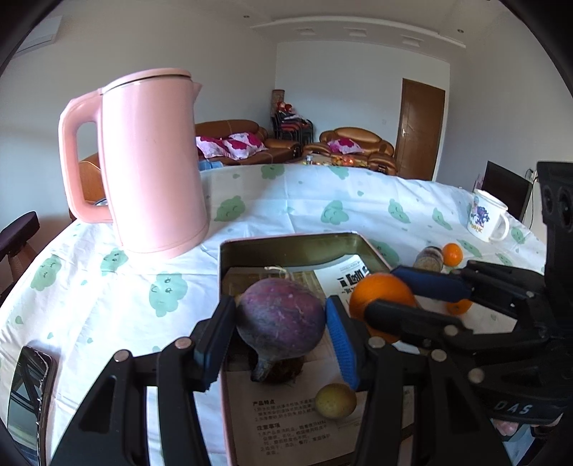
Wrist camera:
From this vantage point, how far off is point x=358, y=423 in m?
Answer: approx. 0.1 m
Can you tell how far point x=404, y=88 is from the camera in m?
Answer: approx. 2.8 m
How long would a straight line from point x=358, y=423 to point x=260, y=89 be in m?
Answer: approx. 4.5 m
